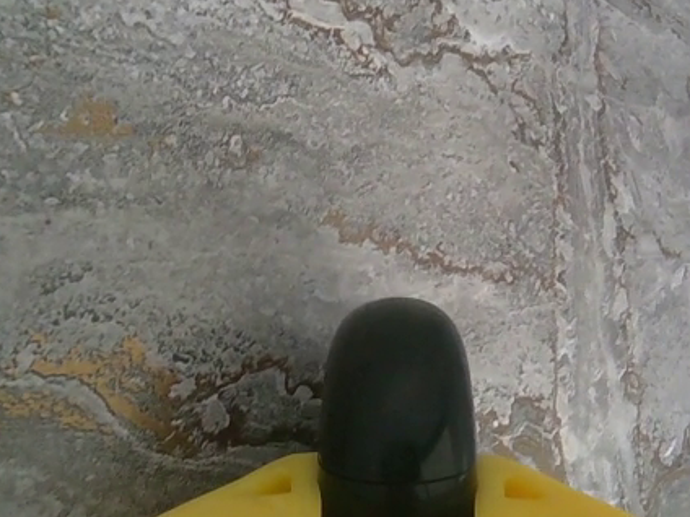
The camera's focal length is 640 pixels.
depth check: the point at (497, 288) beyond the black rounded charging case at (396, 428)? yes
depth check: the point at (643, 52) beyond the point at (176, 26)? yes
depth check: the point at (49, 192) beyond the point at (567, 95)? no
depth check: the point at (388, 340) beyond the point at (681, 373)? no
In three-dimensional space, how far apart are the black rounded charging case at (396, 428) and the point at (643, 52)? 8.1 inches
